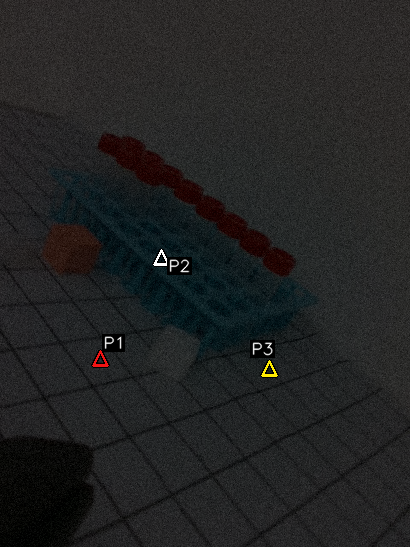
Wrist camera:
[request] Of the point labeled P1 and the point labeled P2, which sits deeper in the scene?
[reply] The point labeled P2
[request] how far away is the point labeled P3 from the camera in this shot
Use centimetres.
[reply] ~52.1 centimetres
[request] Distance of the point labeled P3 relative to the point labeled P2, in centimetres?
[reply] ~15.6 centimetres
